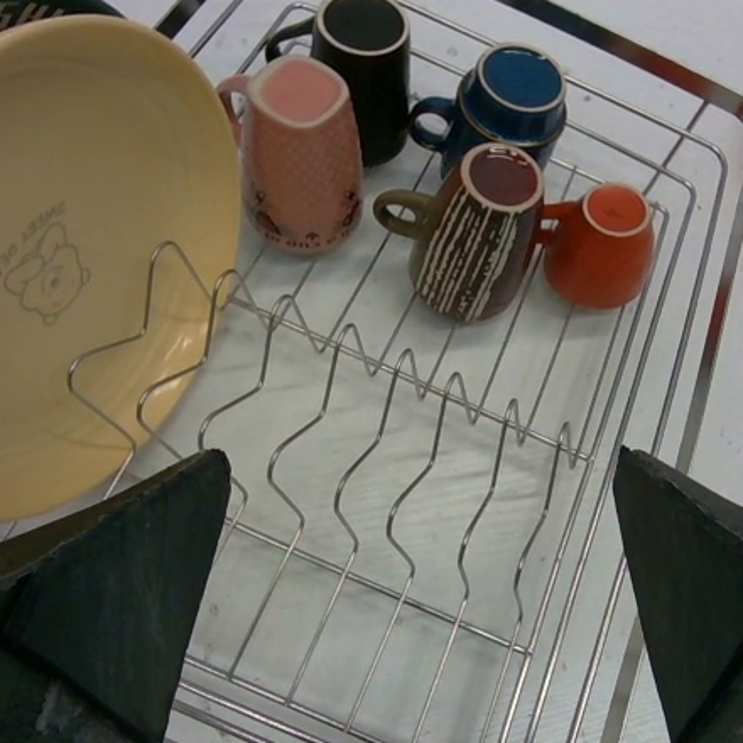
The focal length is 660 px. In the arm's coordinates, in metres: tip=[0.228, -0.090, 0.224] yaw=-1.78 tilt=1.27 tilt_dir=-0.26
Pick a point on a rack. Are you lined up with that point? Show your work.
Rack: pixel (412, 544)
Where the gripper would land if it went straight down: (358, 603)
Offset right in the image ≈ 0.027 m
Offset up in the image ≈ 0.030 m
Image right, in the arm's axes = (cos(yaw), sin(yaw)) = (cos(-1.78), sin(-1.78)) = (-0.208, -0.978)
Image up, in the arm's axes = (-sin(yaw), cos(yaw)) = (0.978, -0.208)
Move = offset right × image right + offset up × image up = 0.027 × (-0.208, -0.978) + 0.030 × (0.978, -0.208) = (0.024, -0.033) m
Target = tip + move = (0.228, -0.090) + (0.024, -0.033) = (0.252, -0.123) m
Length of the move = √(0.024² + (-0.033)²) = 0.041 m
Lined up (within 0.02 m)? 0.041 ≥ 0.02, so no
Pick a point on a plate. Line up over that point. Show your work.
Plate: pixel (66, 146)
Where the gripper would land if it went straight down: (358, 603)
Offset right in the image ≈ -0.125 m
Offset up in the image ≈ 0.142 m
Image right, in the arm's axes = (cos(yaw), sin(yaw)) = (cos(-1.78), sin(-1.78)) = (-0.208, -0.978)
Image up, in the arm's axes = (-sin(yaw), cos(yaw)) = (0.978, -0.208)
Move = offset right × image right + offset up × image up = -0.125 × (-0.208, -0.978) + 0.142 × (0.978, -0.208) = (0.165, 0.093) m
Target = tip + move = (0.228, -0.090) + (0.165, 0.093) = (0.393, 0.003) m
Length of the move = √(0.165² + 0.093²) = 0.189 m
Lined up before the move (within 0.02 m)? 0.189 ≥ 0.02, so no
